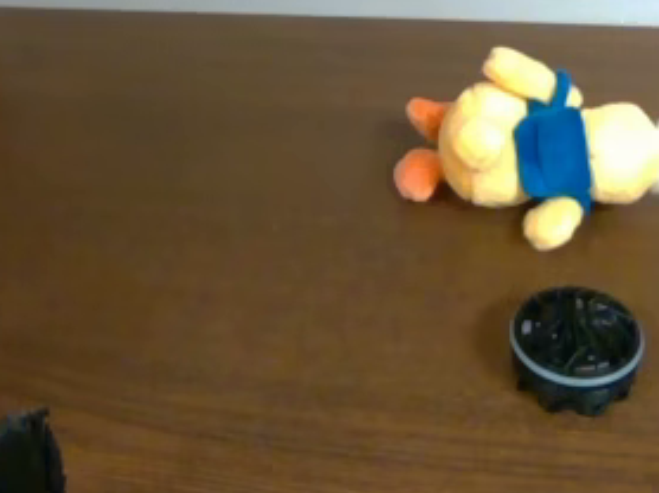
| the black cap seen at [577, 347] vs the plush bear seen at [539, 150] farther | The plush bear. |
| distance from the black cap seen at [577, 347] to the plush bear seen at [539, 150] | 0.108 m. |
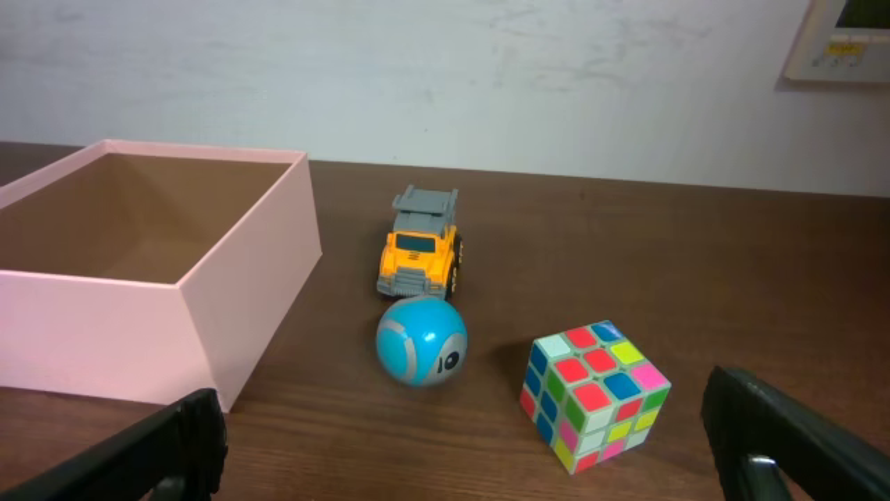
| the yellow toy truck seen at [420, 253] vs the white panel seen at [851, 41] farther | The white panel. |
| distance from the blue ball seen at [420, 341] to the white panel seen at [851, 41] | 0.581 m. |
